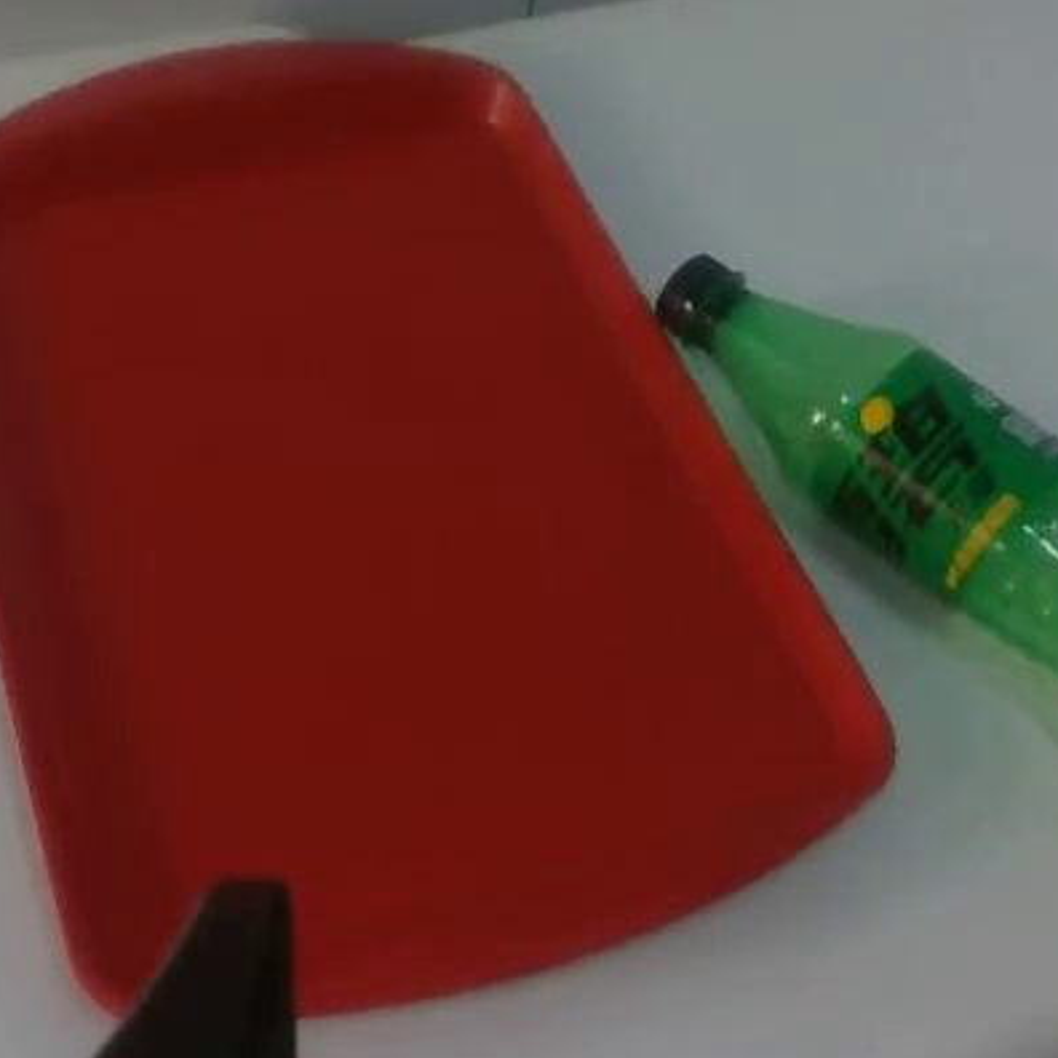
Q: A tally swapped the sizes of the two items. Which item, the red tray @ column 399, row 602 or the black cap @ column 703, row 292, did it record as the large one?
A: The black cap
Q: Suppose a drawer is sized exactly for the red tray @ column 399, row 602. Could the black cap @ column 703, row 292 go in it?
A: Yes
